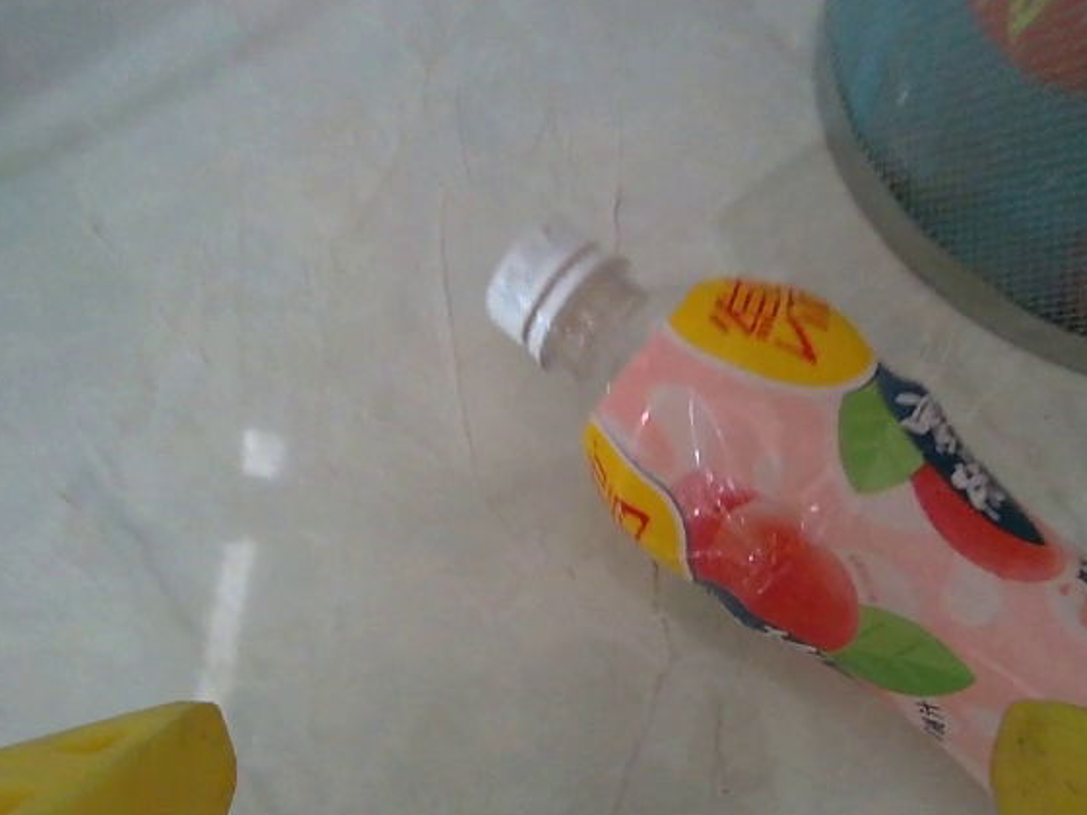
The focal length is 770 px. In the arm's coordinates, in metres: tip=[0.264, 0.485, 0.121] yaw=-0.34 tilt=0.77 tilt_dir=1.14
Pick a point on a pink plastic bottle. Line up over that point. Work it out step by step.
Pink plastic bottle: at (779, 470)
Going straight down, the gripper lands at: (578, 722)
Gap right in the picture ≈ 0.036 m
Gap up in the picture ≈ 0.047 m
Picture right, in the arm's axes = (cos(yaw), sin(yaw)) = (cos(-0.34), sin(-0.34)) = (0.943, -0.333)
Picture up, in the arm's axes = (-sin(yaw), cos(yaw)) = (0.333, 0.943)
Move = gap right · picture right + gap up · picture up = 0.036 · (0.943, -0.333) + 0.047 · (0.333, 0.943) = (0.050, 0.032) m
New position = tip + move = (0.264, 0.485) + (0.050, 0.032) = (0.314, 0.517) m
Distance to move = √(0.050² + 0.032²) = 0.059 m
Already lined up (within 0.02 m)? 0.059 ≥ 0.02, so no
